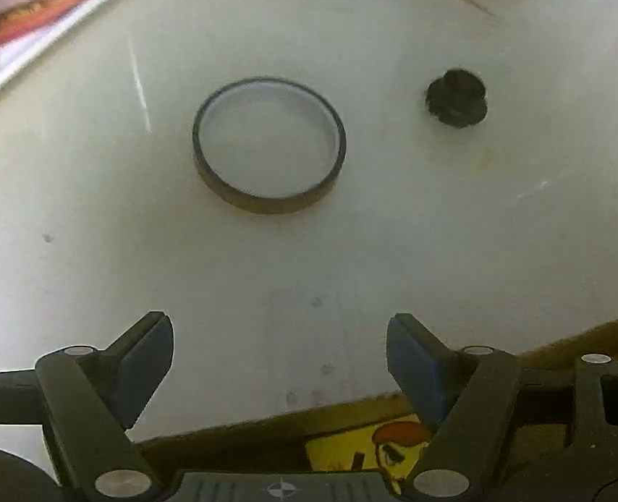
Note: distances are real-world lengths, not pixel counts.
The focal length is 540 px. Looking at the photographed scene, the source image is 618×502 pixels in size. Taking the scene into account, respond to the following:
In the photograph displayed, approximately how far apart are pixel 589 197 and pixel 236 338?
245 millimetres

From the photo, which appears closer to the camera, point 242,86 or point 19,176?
point 19,176

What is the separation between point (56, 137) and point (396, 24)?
25.3 centimetres

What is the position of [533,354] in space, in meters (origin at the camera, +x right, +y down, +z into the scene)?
(0.086, 0.041, 0.191)

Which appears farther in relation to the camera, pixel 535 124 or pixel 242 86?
pixel 535 124

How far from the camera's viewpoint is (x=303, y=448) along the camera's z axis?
201 millimetres

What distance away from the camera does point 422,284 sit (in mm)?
278

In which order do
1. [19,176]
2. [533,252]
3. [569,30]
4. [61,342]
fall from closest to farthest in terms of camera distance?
[61,342] → [19,176] → [533,252] → [569,30]

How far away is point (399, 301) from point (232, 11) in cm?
23.5

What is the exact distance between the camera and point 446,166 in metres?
0.316

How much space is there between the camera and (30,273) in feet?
0.808

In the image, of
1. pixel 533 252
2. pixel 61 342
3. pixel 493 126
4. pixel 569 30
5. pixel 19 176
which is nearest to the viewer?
pixel 61 342

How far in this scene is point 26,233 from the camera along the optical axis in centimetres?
25.5

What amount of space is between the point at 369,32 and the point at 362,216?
0.156 metres

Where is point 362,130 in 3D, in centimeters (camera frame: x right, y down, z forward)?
(3.3, -7.2, 32.0)

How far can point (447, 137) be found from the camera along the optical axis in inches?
12.87

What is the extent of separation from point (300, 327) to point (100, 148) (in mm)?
150

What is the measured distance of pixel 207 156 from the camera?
293 mm

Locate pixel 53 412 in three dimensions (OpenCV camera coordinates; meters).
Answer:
(-0.040, 0.027, 0.077)

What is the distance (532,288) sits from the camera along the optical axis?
0.940 ft

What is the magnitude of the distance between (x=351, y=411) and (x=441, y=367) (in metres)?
0.077

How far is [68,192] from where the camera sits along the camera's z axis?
27.0 centimetres

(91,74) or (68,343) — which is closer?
(68,343)
